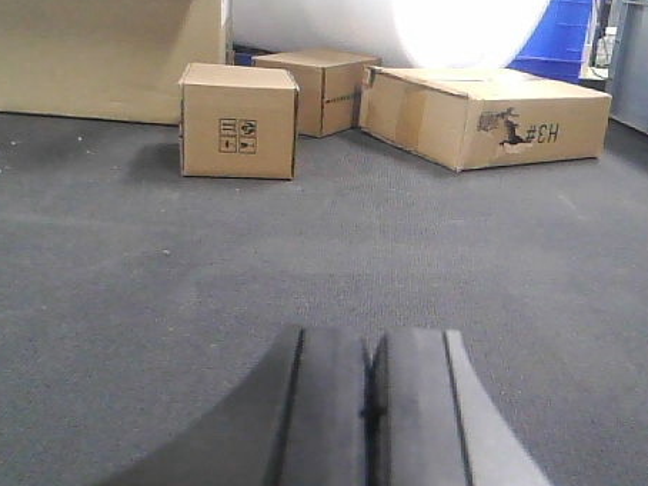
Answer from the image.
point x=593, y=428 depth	37.0 centimetres
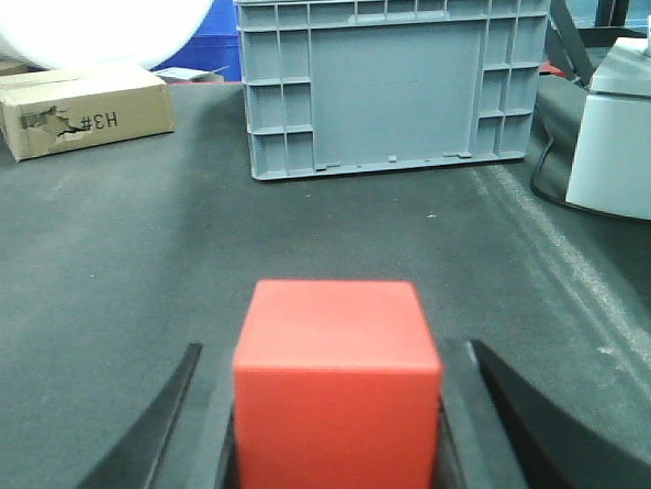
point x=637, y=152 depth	57.0 centimetres
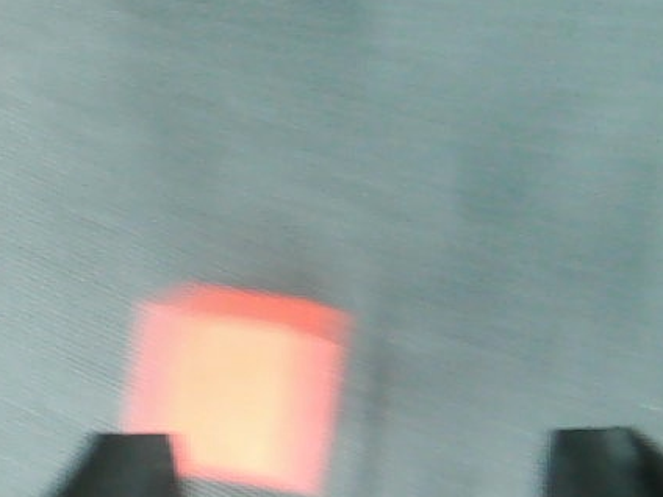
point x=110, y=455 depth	10.3 centimetres
